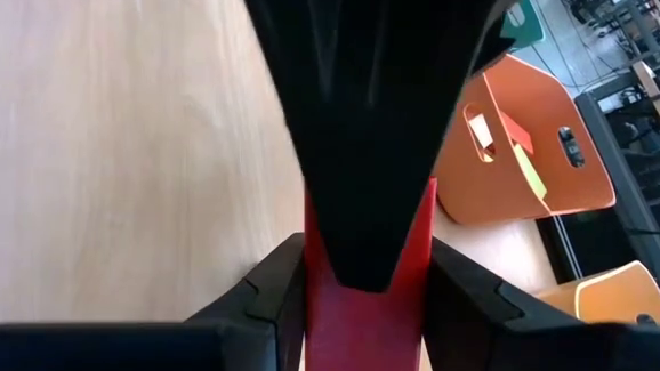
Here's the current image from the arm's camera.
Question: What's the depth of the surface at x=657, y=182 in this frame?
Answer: approx. 227.5 centimetres

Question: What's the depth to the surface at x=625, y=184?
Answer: approx. 223.5 centimetres

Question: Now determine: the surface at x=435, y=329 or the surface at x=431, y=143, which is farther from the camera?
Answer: the surface at x=435, y=329

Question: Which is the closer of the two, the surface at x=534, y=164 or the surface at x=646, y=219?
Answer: the surface at x=534, y=164

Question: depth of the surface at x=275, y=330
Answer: approx. 6.4 centimetres

